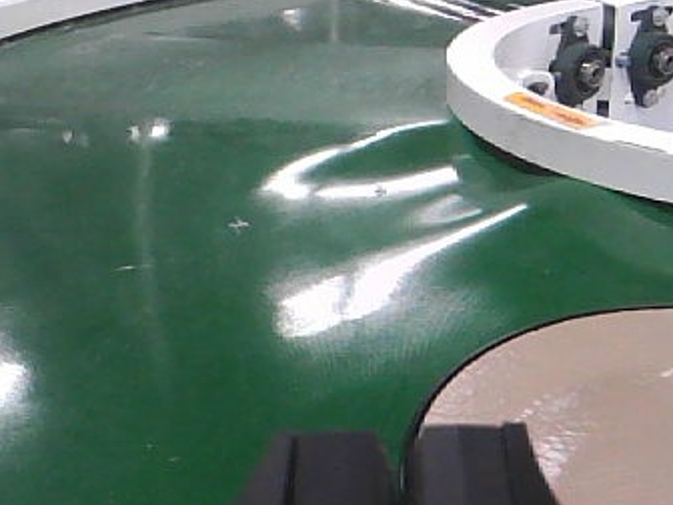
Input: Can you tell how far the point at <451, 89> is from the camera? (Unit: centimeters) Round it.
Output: 75 centimeters
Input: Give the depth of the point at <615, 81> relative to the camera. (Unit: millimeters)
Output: 1001 millimeters
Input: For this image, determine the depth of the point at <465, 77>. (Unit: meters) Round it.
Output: 0.74 meters
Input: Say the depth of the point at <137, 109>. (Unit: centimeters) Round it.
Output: 81 centimeters
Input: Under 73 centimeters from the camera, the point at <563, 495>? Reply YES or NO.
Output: YES
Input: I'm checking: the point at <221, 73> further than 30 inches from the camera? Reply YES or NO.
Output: YES
